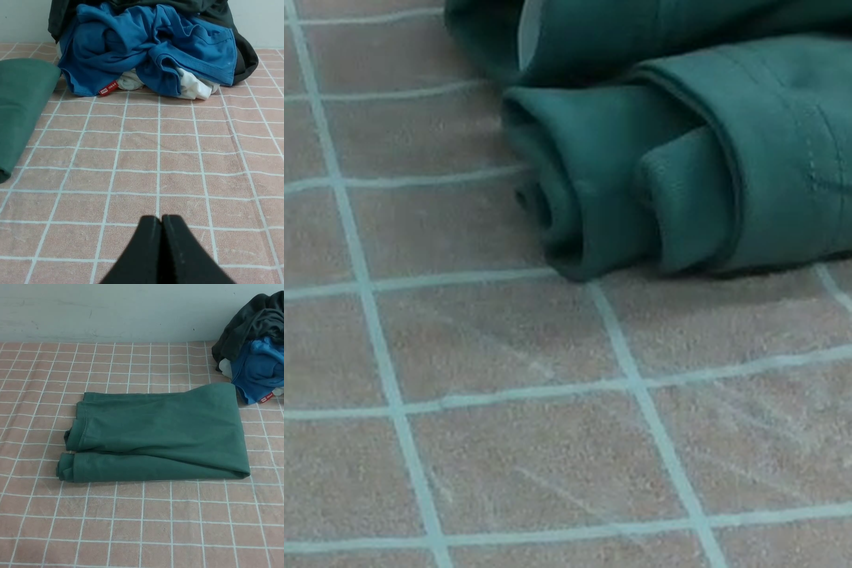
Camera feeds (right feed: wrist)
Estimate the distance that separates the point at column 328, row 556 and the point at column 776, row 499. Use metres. I get 0.083 metres.
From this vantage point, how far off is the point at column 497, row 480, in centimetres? Looks like 31.6 centimetres.
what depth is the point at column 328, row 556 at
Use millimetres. Roughly 296 millimetres.
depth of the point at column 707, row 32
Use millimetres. 401 millimetres or so.
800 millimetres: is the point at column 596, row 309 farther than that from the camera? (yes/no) no
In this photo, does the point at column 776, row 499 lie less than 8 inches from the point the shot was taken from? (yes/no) no
